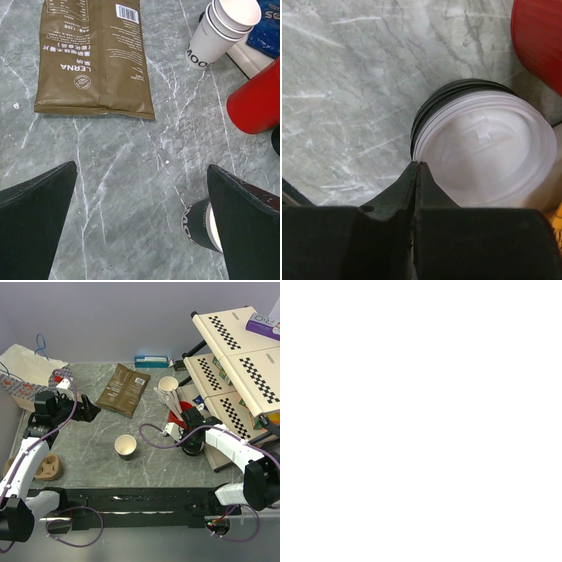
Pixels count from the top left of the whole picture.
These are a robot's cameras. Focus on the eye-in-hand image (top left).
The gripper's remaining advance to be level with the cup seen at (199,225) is 3 centimeters.
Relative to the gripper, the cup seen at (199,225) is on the right.
